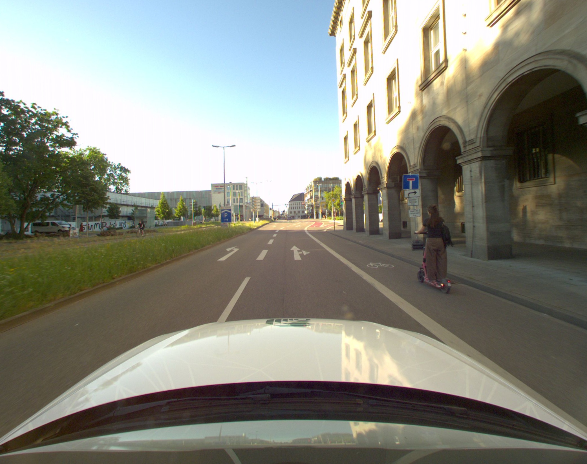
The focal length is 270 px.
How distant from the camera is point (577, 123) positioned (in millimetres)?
5169

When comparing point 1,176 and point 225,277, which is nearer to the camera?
point 225,277

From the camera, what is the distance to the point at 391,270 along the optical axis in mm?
7821

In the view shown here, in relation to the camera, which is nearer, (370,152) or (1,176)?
(370,152)

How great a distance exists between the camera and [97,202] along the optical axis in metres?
28.0

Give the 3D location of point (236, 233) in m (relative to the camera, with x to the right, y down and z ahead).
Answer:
(-4.69, 0.06, 22.42)

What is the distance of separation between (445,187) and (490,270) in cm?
1048

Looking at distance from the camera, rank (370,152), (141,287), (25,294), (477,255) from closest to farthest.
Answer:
(25,294) → (141,287) → (477,255) → (370,152)

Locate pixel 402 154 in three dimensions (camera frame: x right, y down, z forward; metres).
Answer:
(5.47, -3.88, 13.74)

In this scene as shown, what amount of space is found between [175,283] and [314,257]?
5.34 metres

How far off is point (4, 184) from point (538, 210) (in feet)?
105

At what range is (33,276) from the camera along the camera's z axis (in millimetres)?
5150

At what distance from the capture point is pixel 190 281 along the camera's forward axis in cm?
661

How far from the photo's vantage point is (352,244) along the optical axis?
49.1 ft

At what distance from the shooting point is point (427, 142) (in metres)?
10.9

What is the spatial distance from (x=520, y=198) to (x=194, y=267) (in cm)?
1237

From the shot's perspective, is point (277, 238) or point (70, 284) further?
point (277, 238)

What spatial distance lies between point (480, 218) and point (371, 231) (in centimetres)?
1082

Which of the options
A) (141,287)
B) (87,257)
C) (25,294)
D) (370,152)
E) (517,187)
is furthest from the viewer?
(370,152)

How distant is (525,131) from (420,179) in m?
4.05

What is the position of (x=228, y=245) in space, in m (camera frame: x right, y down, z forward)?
(-3.60, 0.72, 15.09)

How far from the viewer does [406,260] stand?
9.22m

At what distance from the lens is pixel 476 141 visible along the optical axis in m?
7.98
